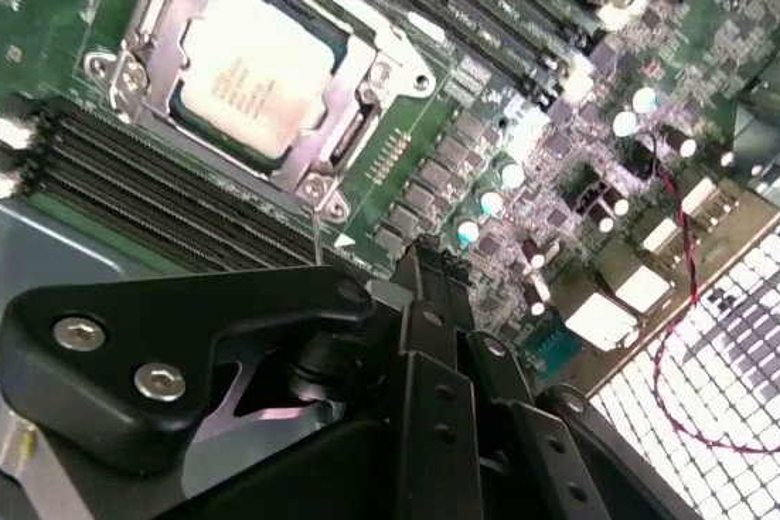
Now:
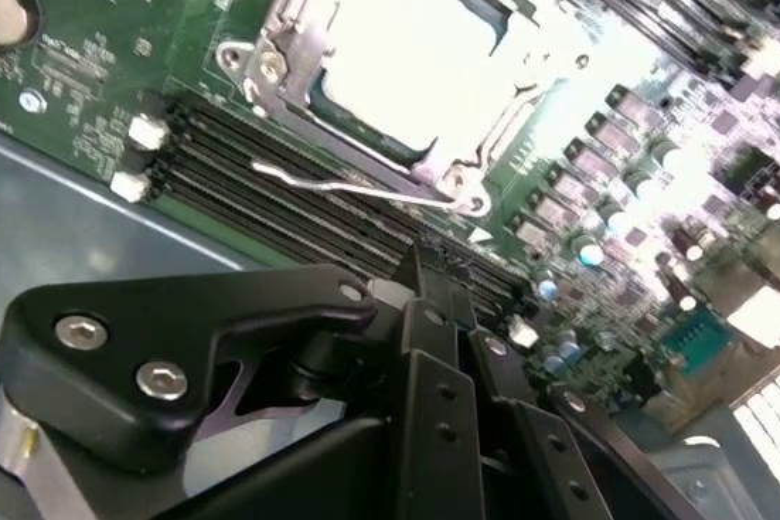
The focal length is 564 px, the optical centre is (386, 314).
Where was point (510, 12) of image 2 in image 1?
[348, 35]
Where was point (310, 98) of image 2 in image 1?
[171, 107]
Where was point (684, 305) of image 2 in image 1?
[534, 311]
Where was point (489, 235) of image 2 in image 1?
[352, 241]
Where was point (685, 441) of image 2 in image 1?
hidden
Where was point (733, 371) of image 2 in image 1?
[581, 375]
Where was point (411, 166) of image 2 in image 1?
[270, 173]
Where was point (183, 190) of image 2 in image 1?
[58, 189]
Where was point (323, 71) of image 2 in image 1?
[181, 83]
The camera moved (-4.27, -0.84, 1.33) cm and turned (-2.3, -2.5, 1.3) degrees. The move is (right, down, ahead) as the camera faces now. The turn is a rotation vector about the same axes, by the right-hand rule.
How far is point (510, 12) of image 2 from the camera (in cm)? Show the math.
Same point in image 1: (348, 35)
Lens distortion: small
Corrected for the turn = (348, 35) rotated by (2.3, 2.5, -1.3) degrees = (365, 8)
Shift in x = 365 − 510 = -145 px
Pixels from centre = 365 − 386 = -21 px
Depth = (focal length × move right − pixels from centre × move ahead) ÷ shift = (564 × (-4.27) − (-21) × 1.33) ÷ (-145) = (-2408.28 − (-27.93)) ÷ (-145) = -2380.35 ÷ (-145) = 16.4 cm
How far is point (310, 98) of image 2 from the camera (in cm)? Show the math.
Same point in image 1: (171, 107)
Lens distortion: small
Corrected for the turn = (171, 107) rotated by (2.3, 2.5, -1.3) degrees = (191, 89)
Shift in x = 191 − 310 = -119 px
Pixels from centre = 191 − 386 = -195 px
Depth = (focal length × move right − pixels from centre × move ahead) ÷ shift = (564 × (-4.27) − (-195) × 1.33) ÷ (-119) = (-2408.28 − (-259.35)) ÷ (-119) = -2148.93 ÷ (-119) = 18.1 cm
